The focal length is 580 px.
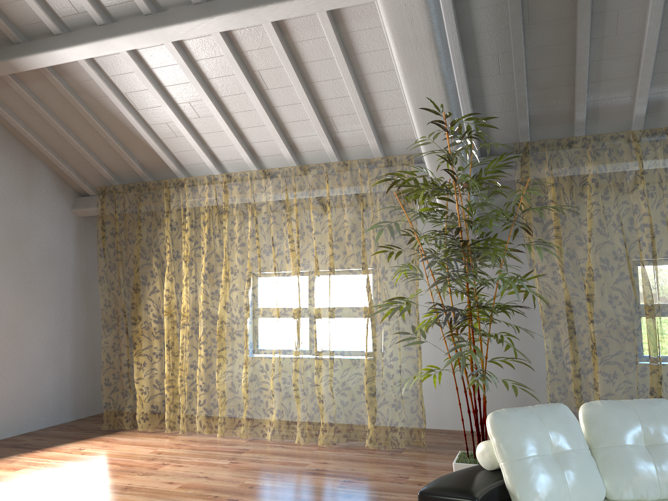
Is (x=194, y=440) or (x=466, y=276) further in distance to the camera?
(x=194, y=440)

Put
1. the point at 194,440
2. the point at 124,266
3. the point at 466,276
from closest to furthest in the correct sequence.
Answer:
1. the point at 466,276
2. the point at 194,440
3. the point at 124,266

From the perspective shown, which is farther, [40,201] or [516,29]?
[40,201]

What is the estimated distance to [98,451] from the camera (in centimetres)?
511

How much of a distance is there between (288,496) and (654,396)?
12.0 metres

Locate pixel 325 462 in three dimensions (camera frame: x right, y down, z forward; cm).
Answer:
(-6, 169, 460)

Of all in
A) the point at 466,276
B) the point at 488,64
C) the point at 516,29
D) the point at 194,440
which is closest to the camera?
the point at 466,276

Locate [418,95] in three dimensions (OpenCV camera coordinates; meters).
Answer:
(0.57, -1.05, 3.93)

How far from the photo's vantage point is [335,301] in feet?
43.9

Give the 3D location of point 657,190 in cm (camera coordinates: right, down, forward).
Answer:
(518, -97, 926)

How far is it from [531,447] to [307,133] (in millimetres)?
3569

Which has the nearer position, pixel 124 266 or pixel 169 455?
pixel 169 455

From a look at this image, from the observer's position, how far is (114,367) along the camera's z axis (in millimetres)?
15976

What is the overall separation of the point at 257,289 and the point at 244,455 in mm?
9725

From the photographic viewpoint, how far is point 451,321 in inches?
141

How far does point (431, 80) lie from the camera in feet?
12.5

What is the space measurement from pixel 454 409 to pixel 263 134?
3230 mm

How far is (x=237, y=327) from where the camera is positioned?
14466 mm

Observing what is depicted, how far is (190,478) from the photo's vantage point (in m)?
4.26

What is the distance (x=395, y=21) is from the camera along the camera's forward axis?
344 centimetres

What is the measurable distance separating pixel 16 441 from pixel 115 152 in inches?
117

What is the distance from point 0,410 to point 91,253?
78.4 inches

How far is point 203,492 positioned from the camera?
3941 millimetres
